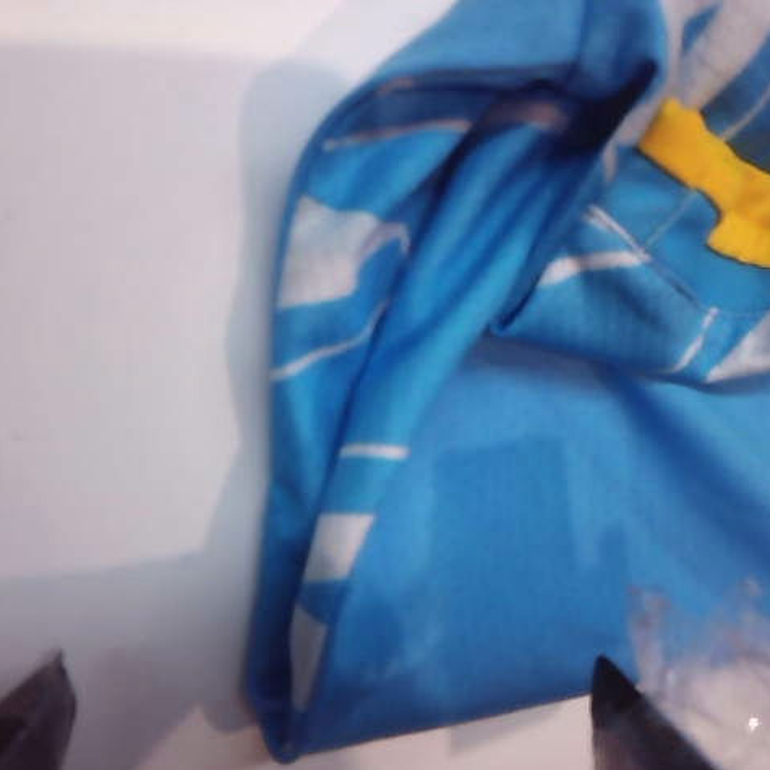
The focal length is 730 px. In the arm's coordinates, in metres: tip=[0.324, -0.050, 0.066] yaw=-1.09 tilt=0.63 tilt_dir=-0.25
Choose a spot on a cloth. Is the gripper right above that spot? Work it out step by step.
Cloth: at (556, 397)
Where the gripper would land: (255, 599)
Offset right in the picture ≈ 0.065 m
Offset up in the picture ≈ 0.035 m
Picture right, in the arm's axes = (cos(yaw), sin(yaw)) = (cos(-1.09), sin(-1.09)) = (0.462, -0.887)
Picture up, in the arm's axes = (-sin(yaw), cos(yaw)) = (0.887, 0.462)
Move = offset right × picture right + offset up × picture up = 0.065 × (0.462, -0.887) + 0.035 × (0.887, 0.462) = (0.061, -0.041) m
New position = tip + move = (0.324, -0.050) + (0.061, -0.041) = (0.385, -0.091) m
Distance to move = √(0.061² + (-0.041)²) = 0.073 m
Lined up (within 0.02 m)? 0.073 ≥ 0.02, so no
